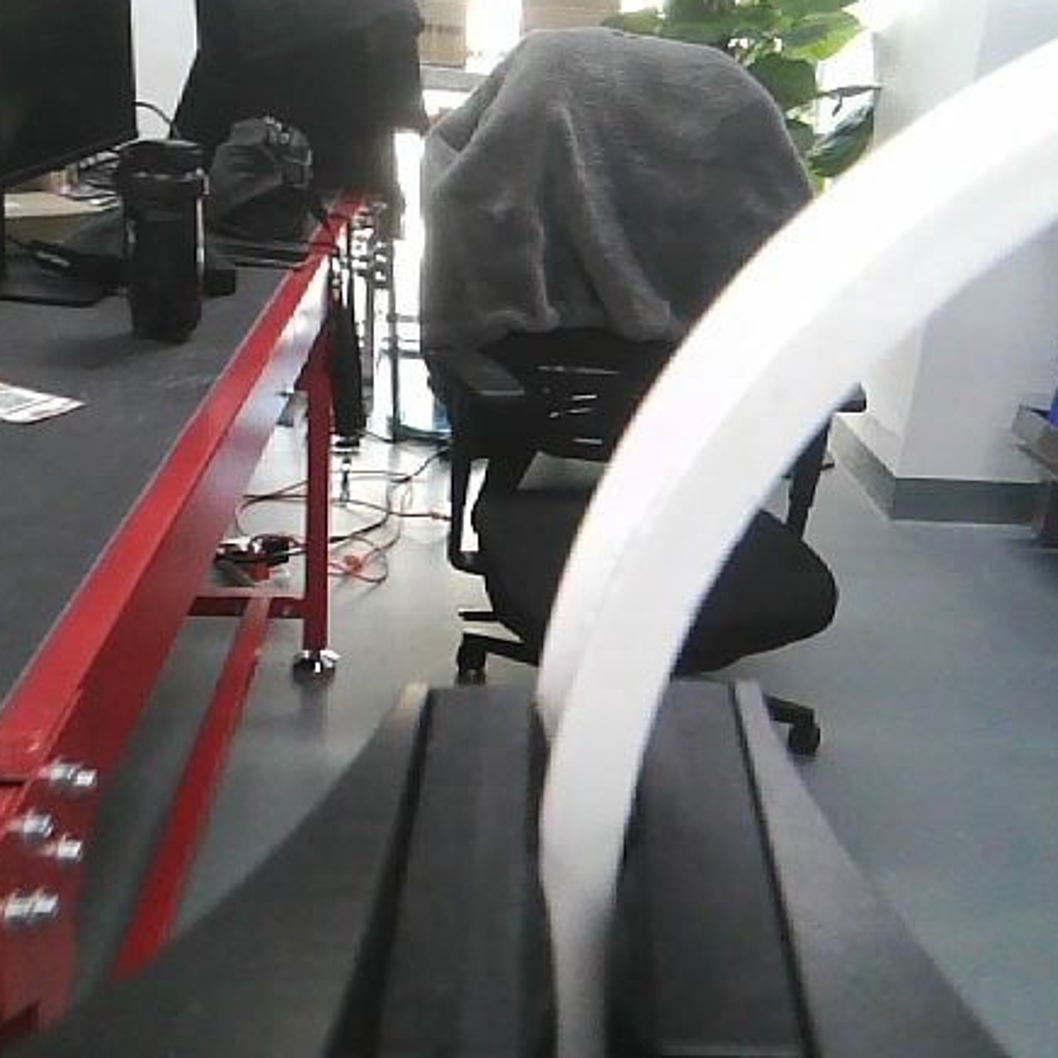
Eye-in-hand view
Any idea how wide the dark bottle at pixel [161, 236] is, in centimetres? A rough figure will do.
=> 7 cm.
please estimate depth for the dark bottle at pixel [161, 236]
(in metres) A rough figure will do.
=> 1.23 m.
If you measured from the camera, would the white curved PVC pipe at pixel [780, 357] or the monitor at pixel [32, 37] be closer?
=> The white curved PVC pipe.
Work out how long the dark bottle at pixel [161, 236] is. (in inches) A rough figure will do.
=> 8 in.
